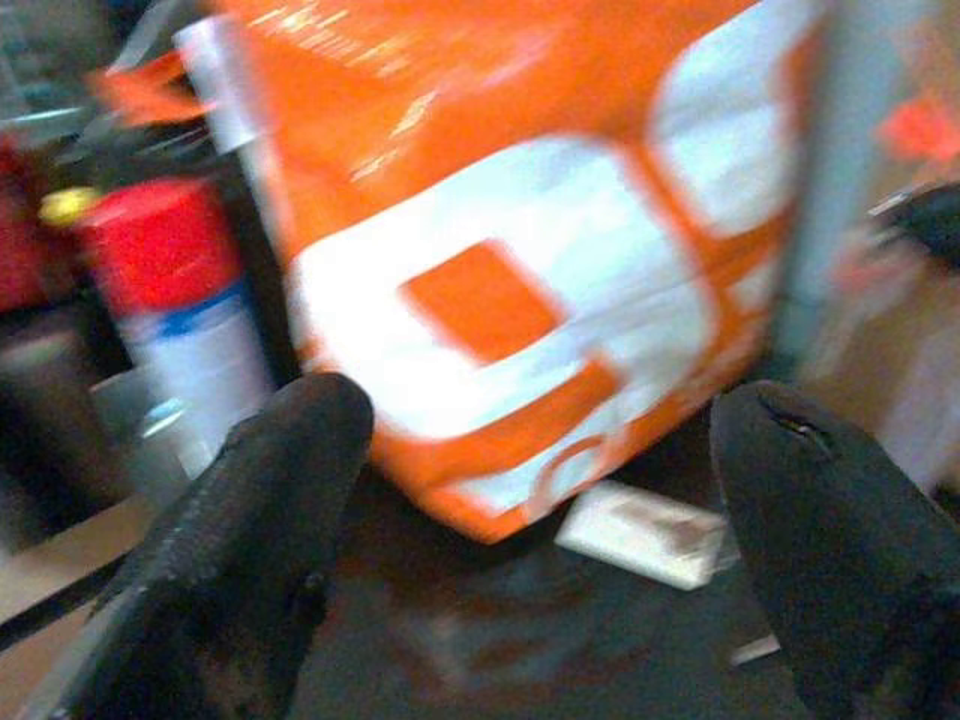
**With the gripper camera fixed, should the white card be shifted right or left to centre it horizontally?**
left

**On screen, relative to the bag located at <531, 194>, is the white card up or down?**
down

